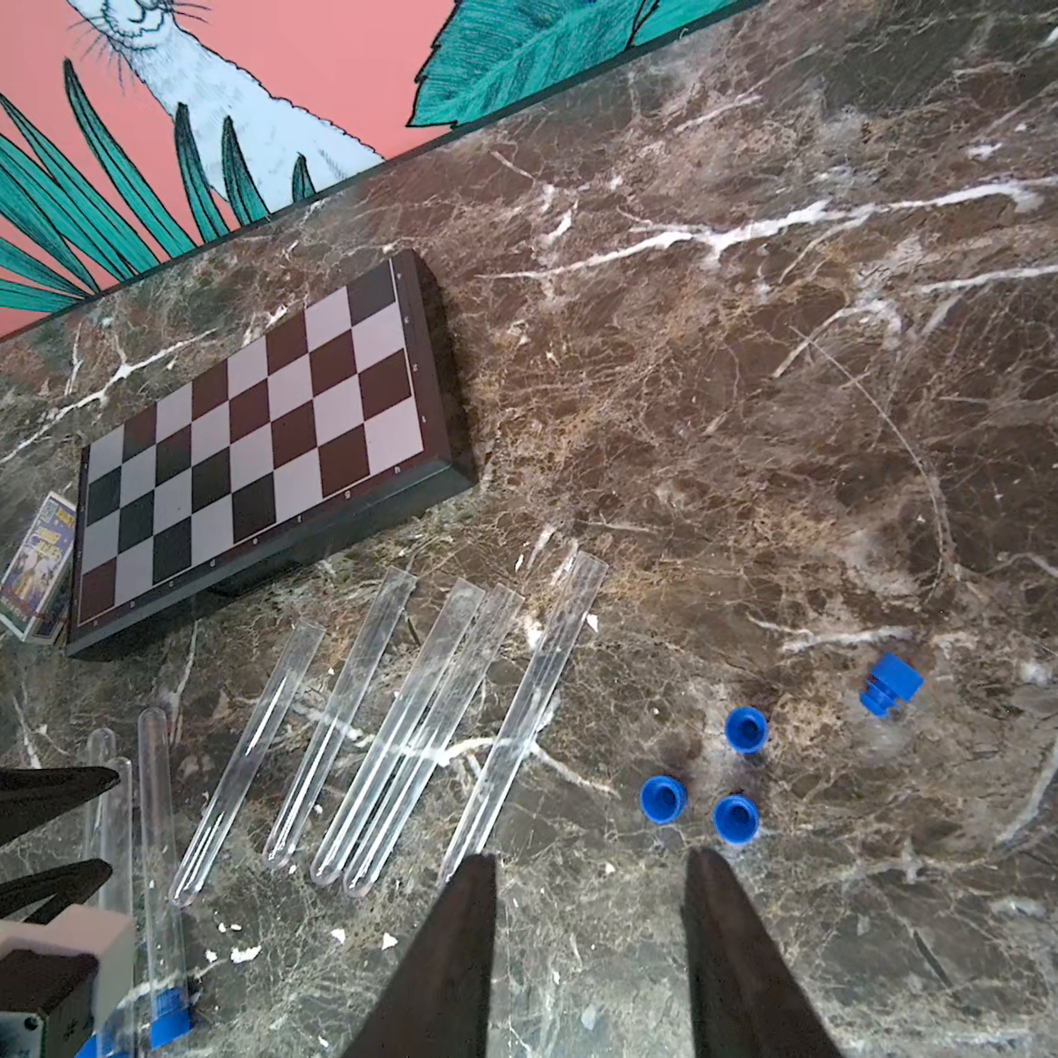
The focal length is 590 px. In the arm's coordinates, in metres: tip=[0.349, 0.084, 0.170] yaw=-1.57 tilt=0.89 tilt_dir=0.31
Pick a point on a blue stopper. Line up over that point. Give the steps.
Blue stopper: at (739, 813)
Where the gripper would land: (726, 828)
Gap right in the picture: about 0.007 m
Gap up in the picture: about 0.005 m
Picture right, in the arm's axes = (cos(yaw), sin(yaw)) = (cos(-1.57), sin(-1.57)) = (0.001, -1.000)
Picture up, in the arm's axes = (-sin(yaw), cos(yaw)) = (1.000, 0.001)
Move = gap right * picture right + gap up * picture up = 0.007 * (0.001, -1.000) + 0.005 * (1.000, 0.001) = (0.005, -0.007) m
Goal = tip + move = (0.349, 0.084) + (0.005, -0.007) = (0.354, 0.077) m
Distance to move = sqrt(0.005^2 + (-0.007)^2) = 0.009 m
Lined up to begin with (within 0.02 m)? 0.009 < 0.02, so yes
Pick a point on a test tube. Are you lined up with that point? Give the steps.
Test tube: at (303, 641)
Where the gripper would land: (726, 828)
Gap right in the picture: about -0.228 m
Gap up in the picture: about 0.085 m
Picture right, in the arm's axes = (cos(yaw), sin(yaw)) = (cos(-1.57), sin(-1.57)) = (0.001, -1.000)
Picture up, in the arm's axes = (-sin(yaw), cos(yaw)) = (1.000, 0.001)
Move = gap right * picture right + gap up * picture up = -0.228 * (0.001, -1.000) + 0.085 * (1.000, 0.001) = (0.085, 0.228) m
Goal = tip + move = (0.349, 0.084) + (0.085, 0.228) = (0.434, 0.312) m
Distance to move = sqrt(0.085^2 + 0.228^2) = 0.243 m
Lined up (within 0.02 m)? 0.243 >= 0.02, so no
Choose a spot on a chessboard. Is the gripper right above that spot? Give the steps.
Chessboard: at (303, 446)
Where the gripper would land: (726, 828)
Gap right in the picture: about -0.215 m
Gap up in the picture: about 0.181 m
Picture right, in the arm's axes = (cos(yaw), sin(yaw)) = (cos(-1.57), sin(-1.57)) = (0.001, -1.000)
Picture up, in the arm's axes = (-sin(yaw), cos(yaw)) = (1.000, 0.001)
Move = gap right * picture right + gap up * picture up = -0.215 * (0.001, -1.000) + 0.181 * (1.000, 0.001) = (0.181, 0.215) m
Goal = tip + move = (0.349, 0.084) + (0.181, 0.215) = (0.530, 0.299) m
Distance to move = sqrt(0.181^2 + 0.215^2) = 0.281 m
Lined up (within 0.02 m)? 0.281 >= 0.02, so no
